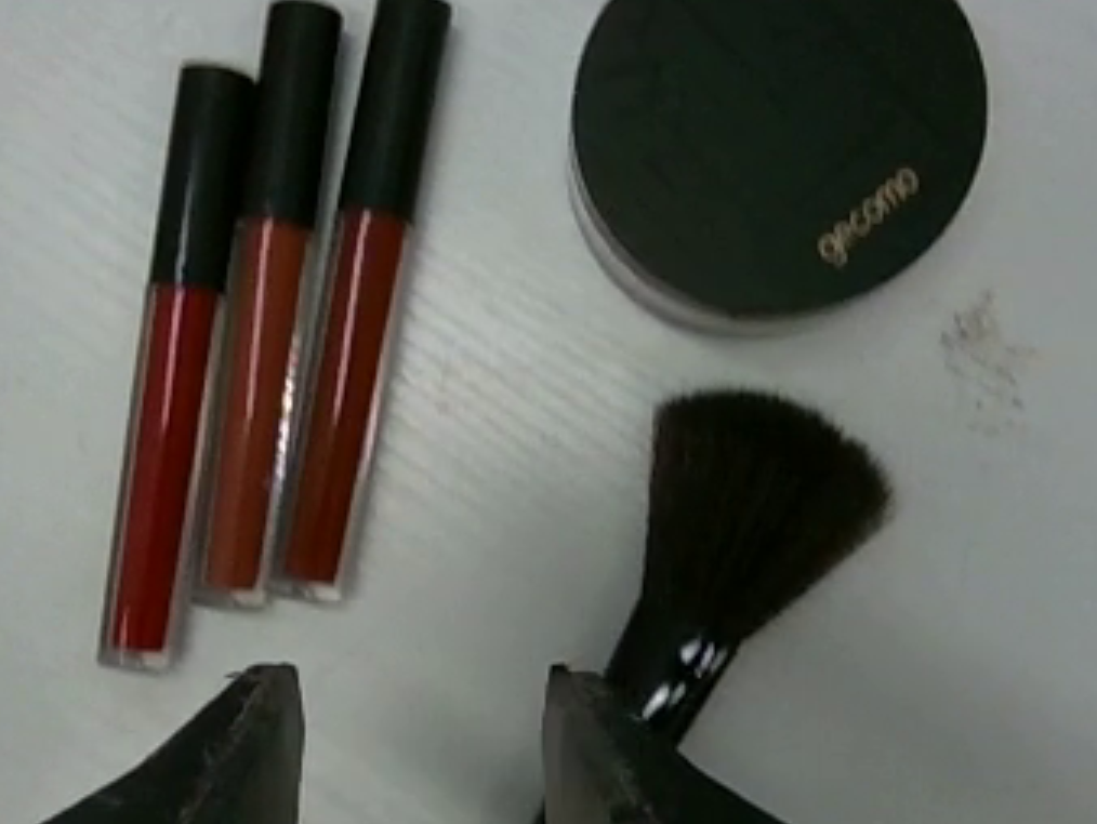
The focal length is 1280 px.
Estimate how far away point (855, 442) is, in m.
0.20
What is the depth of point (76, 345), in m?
0.23
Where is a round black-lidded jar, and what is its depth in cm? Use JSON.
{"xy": [777, 92], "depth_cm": 19.1}
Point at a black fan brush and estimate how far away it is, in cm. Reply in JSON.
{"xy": [764, 497], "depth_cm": 20.4}
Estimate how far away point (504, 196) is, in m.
0.22
